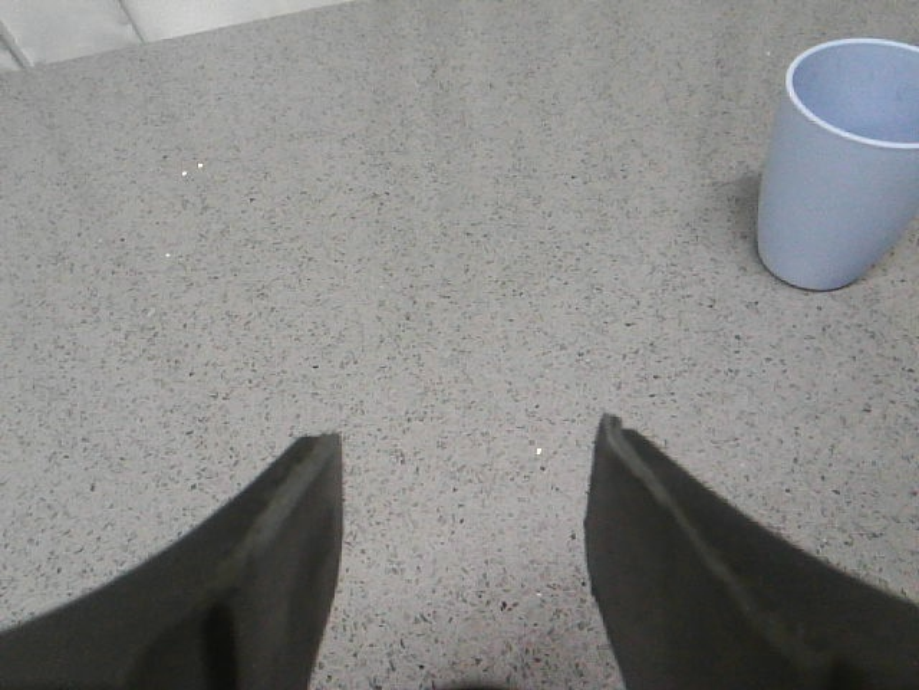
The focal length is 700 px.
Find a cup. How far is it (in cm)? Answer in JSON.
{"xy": [840, 176], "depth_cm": 30.1}
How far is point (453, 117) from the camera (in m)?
0.48
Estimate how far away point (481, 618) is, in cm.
28.2
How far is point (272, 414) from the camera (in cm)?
34.8
